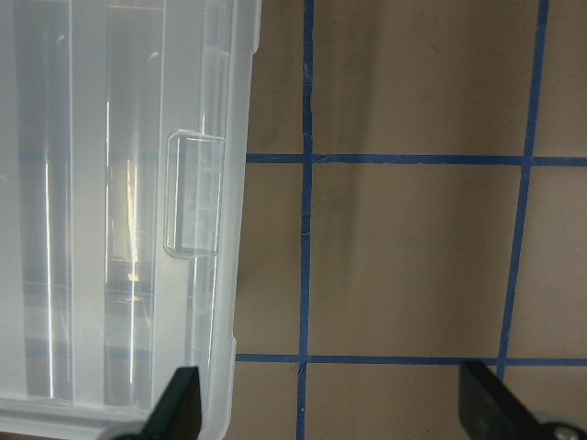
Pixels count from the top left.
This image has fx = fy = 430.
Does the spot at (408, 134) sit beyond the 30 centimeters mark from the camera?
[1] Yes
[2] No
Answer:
1
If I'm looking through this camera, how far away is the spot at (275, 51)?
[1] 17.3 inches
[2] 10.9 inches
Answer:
1
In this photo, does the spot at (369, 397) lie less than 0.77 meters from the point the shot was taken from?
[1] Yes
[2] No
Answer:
1
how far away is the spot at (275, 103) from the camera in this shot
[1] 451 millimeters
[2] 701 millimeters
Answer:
1
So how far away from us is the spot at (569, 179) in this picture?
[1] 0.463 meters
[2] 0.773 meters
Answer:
1
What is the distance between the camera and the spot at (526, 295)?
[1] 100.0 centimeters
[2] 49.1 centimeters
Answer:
2
